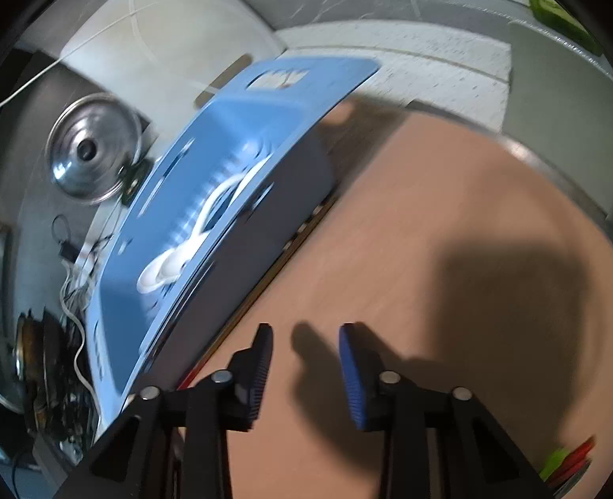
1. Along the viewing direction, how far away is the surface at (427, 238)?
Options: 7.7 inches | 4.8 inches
4.8 inches
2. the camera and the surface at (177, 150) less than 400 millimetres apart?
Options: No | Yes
Yes
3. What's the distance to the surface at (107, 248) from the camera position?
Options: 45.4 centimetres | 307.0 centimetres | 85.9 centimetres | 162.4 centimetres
45.4 centimetres
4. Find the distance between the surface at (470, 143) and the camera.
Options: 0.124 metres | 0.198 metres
0.124 metres
